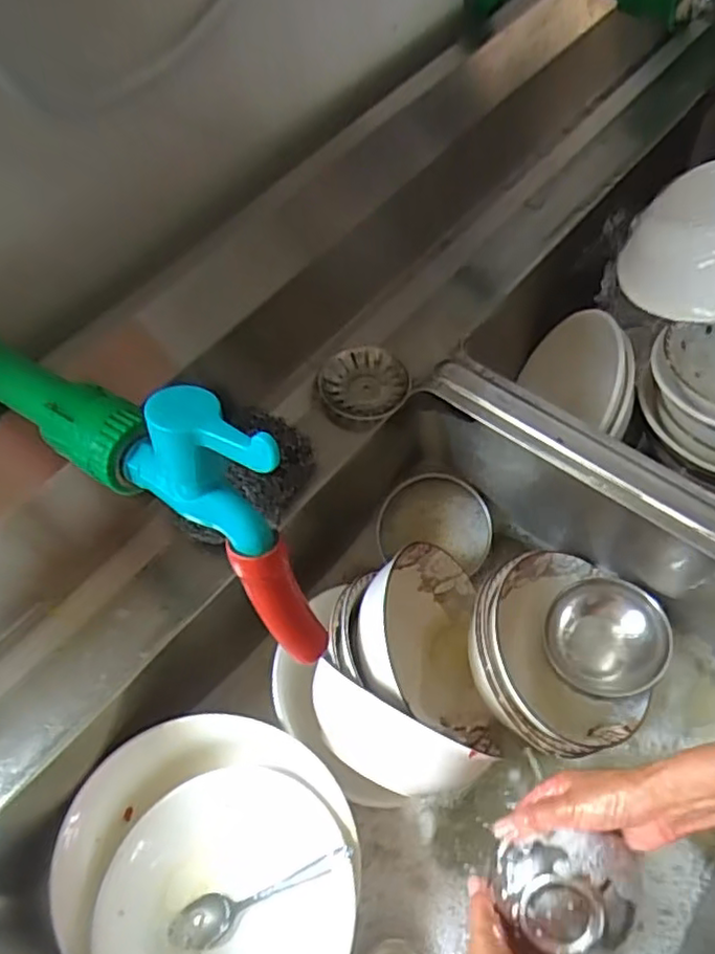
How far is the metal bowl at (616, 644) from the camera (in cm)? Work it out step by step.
Endpoints: (544, 640), (672, 640)
Real size ≈ 11.4 cm
Size in pixels = 672 − 544 = 128 px
Focal length ≈ 690 px
Depth = focal length × real size ÷ size in pixels = 690 × 11.4 ÷ 128 = 61.5 cm
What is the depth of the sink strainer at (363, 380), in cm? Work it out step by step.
Endpoints: (315, 383), (411, 383)
Real size ≈ 8.0 cm
Size in pixels = 411 − 315 = 96 px
Depth = focal length × real size ÷ size in pixels = 690 × 8.0 ÷ 96 = 57.5 cm
